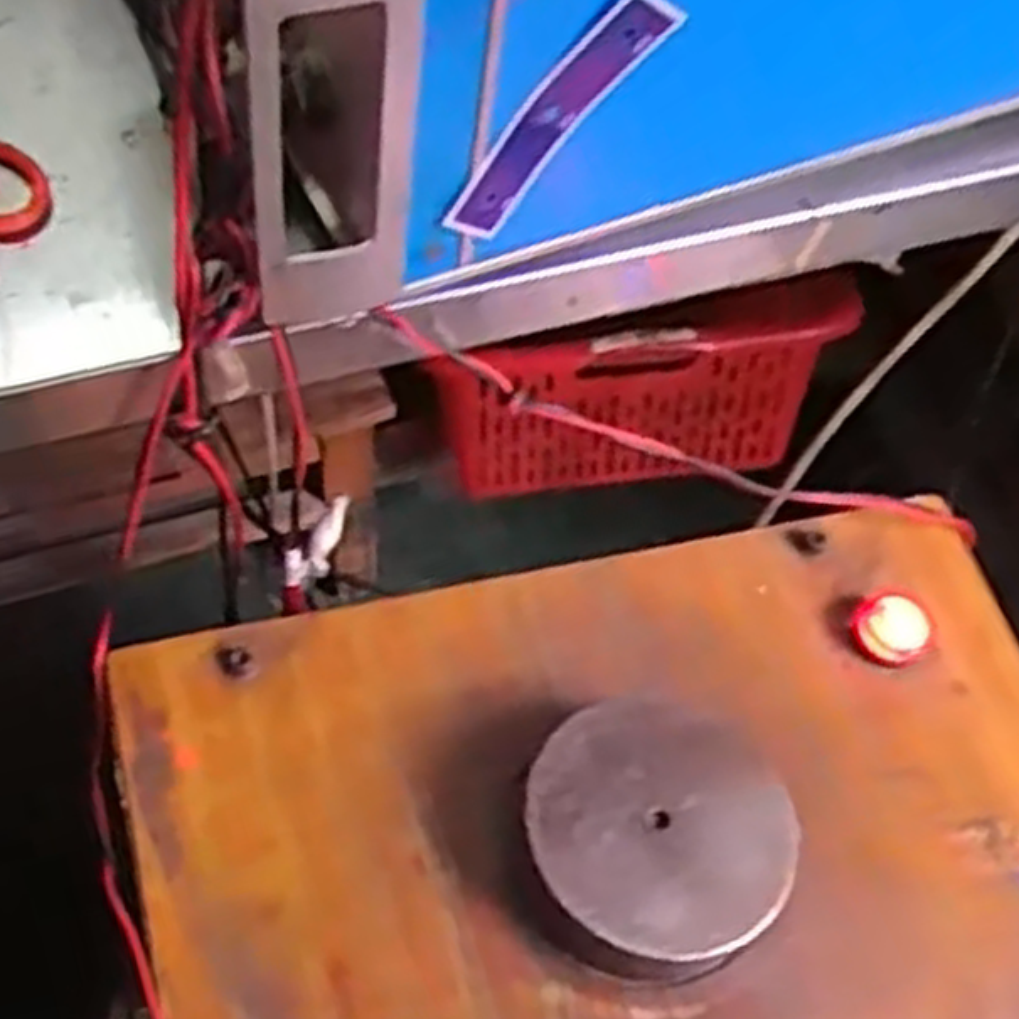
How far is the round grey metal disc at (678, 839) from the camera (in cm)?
43.9
